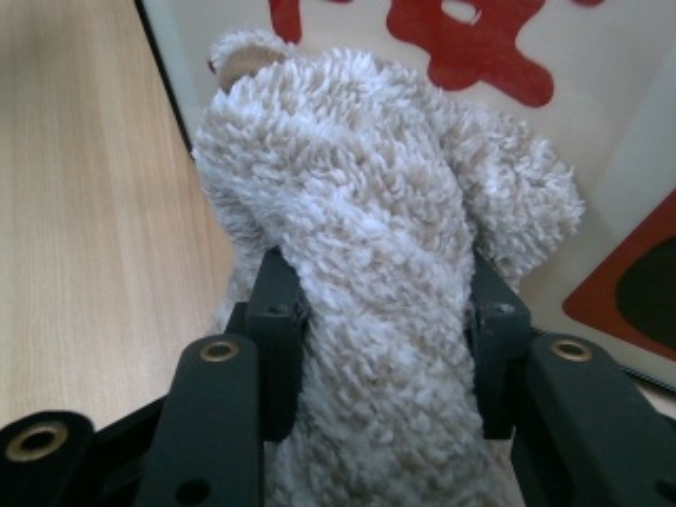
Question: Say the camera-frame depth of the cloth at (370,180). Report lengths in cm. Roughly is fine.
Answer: 8 centimetres

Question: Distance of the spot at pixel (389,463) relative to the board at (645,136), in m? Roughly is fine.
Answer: 0.07 metres

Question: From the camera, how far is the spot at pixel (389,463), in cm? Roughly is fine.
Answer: 7 centimetres

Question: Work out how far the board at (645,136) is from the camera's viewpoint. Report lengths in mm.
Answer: 85 millimetres

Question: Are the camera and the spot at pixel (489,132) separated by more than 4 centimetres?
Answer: yes

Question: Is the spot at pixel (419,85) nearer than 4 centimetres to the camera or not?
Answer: no

